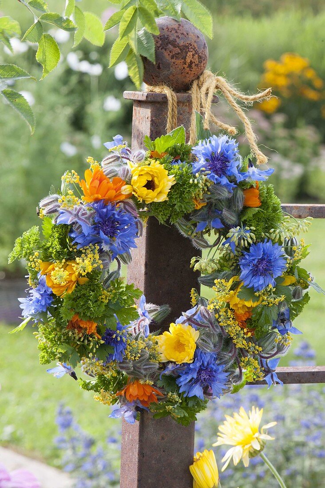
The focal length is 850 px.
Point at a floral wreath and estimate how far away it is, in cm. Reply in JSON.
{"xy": [109, 302], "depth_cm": 63.1}
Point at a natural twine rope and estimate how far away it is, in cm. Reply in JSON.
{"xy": [205, 104], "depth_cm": 67.0}
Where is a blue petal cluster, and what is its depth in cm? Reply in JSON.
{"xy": [218, 160], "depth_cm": 64.4}
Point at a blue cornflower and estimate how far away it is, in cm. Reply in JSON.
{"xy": [108, 230], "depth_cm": 62.7}
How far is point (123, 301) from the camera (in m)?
0.633
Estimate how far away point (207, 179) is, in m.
0.646
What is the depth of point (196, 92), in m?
0.683
